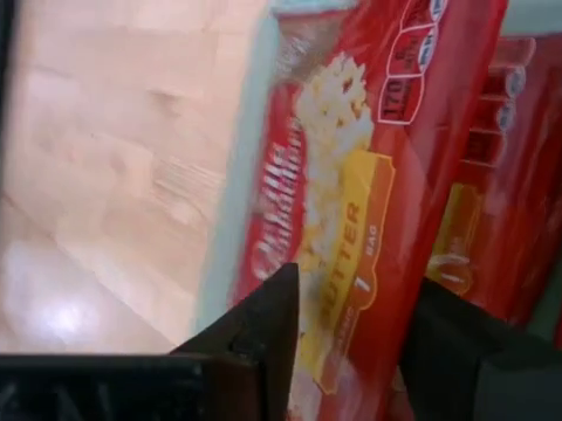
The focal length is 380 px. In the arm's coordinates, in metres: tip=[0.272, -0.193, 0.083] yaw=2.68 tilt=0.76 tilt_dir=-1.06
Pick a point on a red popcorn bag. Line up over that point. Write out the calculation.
Red popcorn bag: pixel (360, 188)
Going straight down, the gripper lands at: (338, 277)
Error right in the image ~ 0.013 m
Error up in the image ~ 0.025 m
Image right, in the arm's axes = (cos(yaw), sin(yaw)) = (cos(2.68), sin(2.68)) = (-0.895, 0.445)
Image up, in the arm's axes = (-sin(yaw), cos(yaw)) = (-0.445, -0.895)
Move = error right * image right + error up * image up = 0.013 * (-0.895, 0.445) + 0.025 * (-0.445, -0.895) = (-0.023, -0.017) m
Goal = tip + move = (0.272, -0.193) + (-0.023, -0.017) = (0.249, -0.210) m
Length of the move = sqrt((-0.023)**2 + (-0.017)**2) = 0.029 m
Already lined up (within 0.02 m)? 0.029 >= 0.02, so no
